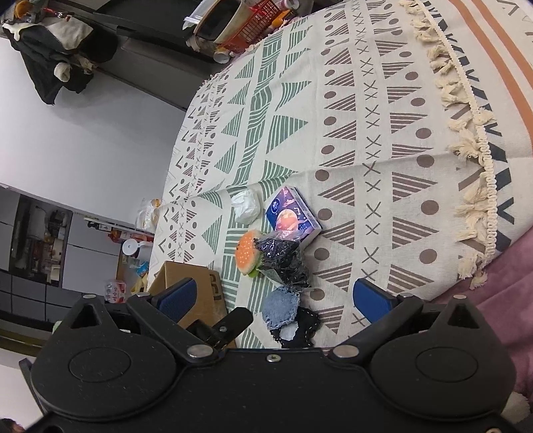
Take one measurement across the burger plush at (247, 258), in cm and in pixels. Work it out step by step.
True size ≈ 5.7 cm
Endpoints: (247, 231), (248, 275)
Apparent size = √((248 - 247)² + (275 - 231)²) = 44 px
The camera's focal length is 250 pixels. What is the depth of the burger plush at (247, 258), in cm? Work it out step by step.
Depth = focal length × true size / apparent size = 250 × 5.7 / 44 = 32.4 cm
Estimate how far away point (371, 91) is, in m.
0.275
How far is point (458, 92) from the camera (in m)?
0.186
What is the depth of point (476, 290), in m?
0.160
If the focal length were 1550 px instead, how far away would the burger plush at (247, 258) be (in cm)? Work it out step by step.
Depth = focal length × true size / apparent size = 1550 × 5.7 / 44 = 200.8 cm
